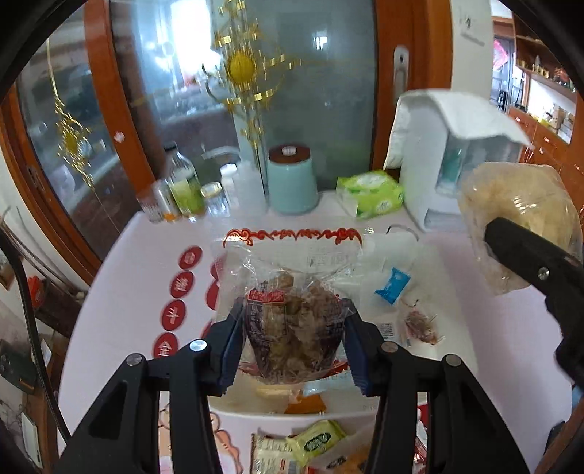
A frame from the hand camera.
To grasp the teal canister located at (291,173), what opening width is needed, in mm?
I'd put it at 100mm.
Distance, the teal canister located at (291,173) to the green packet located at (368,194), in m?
approx 0.164m
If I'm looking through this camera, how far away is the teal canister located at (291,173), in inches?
I'd say 16.9in.
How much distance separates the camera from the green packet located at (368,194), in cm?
Roughly 43.7cm.
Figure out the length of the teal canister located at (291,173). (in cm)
My estimate is 15.4cm.
